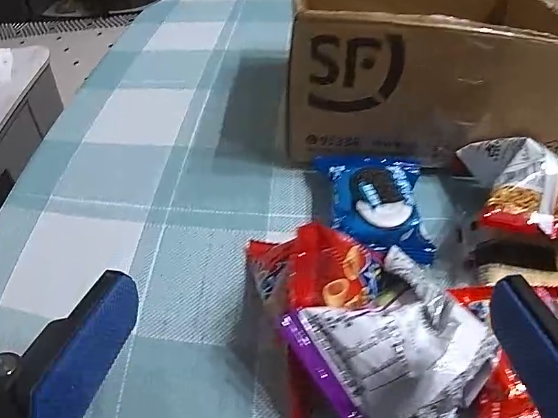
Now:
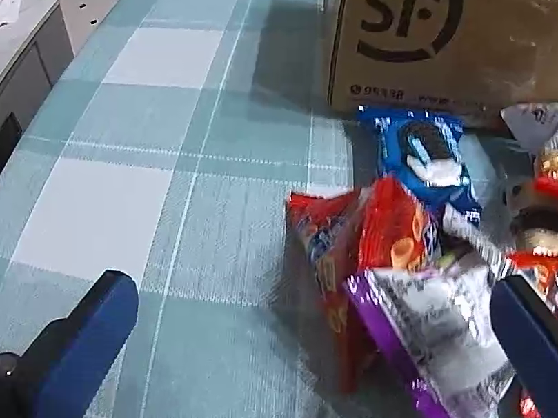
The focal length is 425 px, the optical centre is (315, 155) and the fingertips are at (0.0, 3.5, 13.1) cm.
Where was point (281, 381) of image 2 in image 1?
[238, 414]
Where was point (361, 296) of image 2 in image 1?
[294, 333]
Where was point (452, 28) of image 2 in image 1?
[396, 74]
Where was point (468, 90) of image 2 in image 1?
[421, 133]
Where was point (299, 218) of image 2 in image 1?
[256, 264]
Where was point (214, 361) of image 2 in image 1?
[177, 396]
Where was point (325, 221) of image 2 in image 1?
[276, 266]
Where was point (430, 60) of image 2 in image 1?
[380, 106]
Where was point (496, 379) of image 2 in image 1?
[435, 410]
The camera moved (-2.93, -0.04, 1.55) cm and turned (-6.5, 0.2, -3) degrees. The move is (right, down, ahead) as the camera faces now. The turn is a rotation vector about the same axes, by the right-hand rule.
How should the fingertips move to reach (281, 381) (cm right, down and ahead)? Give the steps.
Same point in image 1: (238, 414)
Lens distortion: too large to triangulate
Depth ≈ 17.8 cm
Right of the camera ≈ -1.6 cm
Down from the camera ≈ 10.6 cm
From the fingertips = (right, down, depth) - fingertips = (-1.6, 10.6, 17.8) - (0.0, 3.5, 13.1) = (-1.6, 7.1, 4.7) cm
Would closing now pinch that exact spot? no
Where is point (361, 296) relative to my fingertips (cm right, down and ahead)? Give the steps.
Same point in image 1: (294, 333)
Lens distortion: noticeable, but triangulation still works here
Corrected for the turn = (294, 333) rotated by (6.5, -0.2, 3) degrees = (286, 277)
Shift in x = 286 - 361 = -75 px
Pixels from centre = 286 - 315 = -29 px
Depth = (focal length · move right - pixels from centre · move ahead) / shift = (425 · (-2.93) - (-29) · 1.55) / (-75) = (-1245.25 - (-44.95)) / (-75) = -1200.3 / (-75) = 16.0 cm
Right of the camera ≈ 1.8 cm
Down from the camera ≈ 5.5 cm
From the fingertips = (right, down, depth) - fingertips = (1.8, 5.5, 16.0) - (0.0, 3.5, 13.1) = (1.8, 2.0, 2.9) cm
Would closing now pinch that exact spot? no
